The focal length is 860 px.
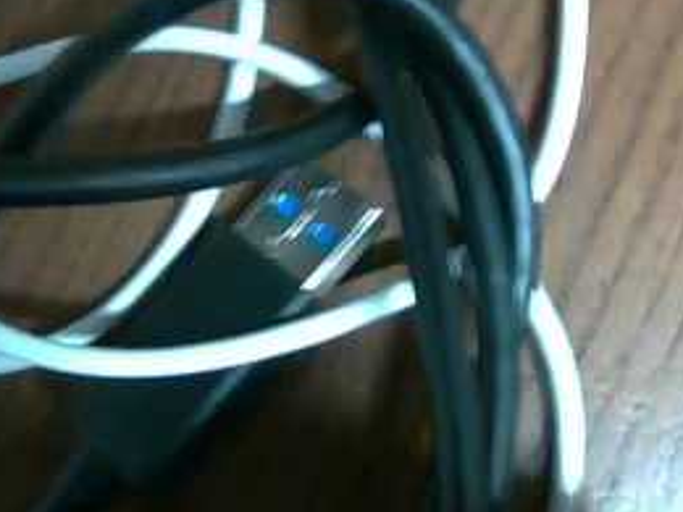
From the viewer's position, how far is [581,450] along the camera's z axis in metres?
0.100

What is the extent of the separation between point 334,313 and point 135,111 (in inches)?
1.41

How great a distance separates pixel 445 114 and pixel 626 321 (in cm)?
3.4

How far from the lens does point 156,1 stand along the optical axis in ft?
0.331

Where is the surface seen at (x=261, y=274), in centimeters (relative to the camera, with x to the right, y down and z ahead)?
(-0.9, 0.2, 9.8)

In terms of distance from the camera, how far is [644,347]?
102 millimetres

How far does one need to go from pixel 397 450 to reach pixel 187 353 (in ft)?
0.088

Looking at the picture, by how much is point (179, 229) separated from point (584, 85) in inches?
2.09

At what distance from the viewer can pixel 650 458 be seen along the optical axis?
0.100m

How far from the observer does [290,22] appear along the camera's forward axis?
10.7 centimetres

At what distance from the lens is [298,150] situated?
95 millimetres

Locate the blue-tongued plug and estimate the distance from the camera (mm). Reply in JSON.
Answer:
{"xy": [308, 221], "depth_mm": 99}

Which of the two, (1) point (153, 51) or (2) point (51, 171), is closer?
(2) point (51, 171)

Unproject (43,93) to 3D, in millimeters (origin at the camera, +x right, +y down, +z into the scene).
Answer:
(-35, -19, 101)

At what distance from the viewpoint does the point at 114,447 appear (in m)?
0.096

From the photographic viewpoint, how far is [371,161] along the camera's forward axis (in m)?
0.105
